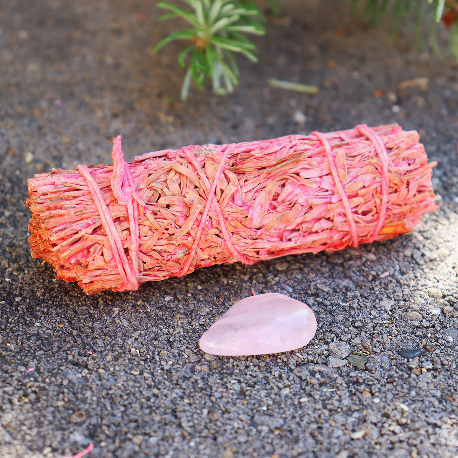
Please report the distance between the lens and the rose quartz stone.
Roughly 16.3 cm from the viewpoint.
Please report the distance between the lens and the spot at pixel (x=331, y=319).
Roughly 17.3 cm from the viewpoint.
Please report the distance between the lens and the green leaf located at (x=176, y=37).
Roughly 21.4 cm from the viewpoint.
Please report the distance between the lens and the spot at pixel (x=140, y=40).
Roughly 26.2 cm from the viewpoint.
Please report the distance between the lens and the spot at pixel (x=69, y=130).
Roughly 22.6 cm from the viewpoint.
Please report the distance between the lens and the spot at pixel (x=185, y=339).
Roughly 16.8 cm from the viewpoint.
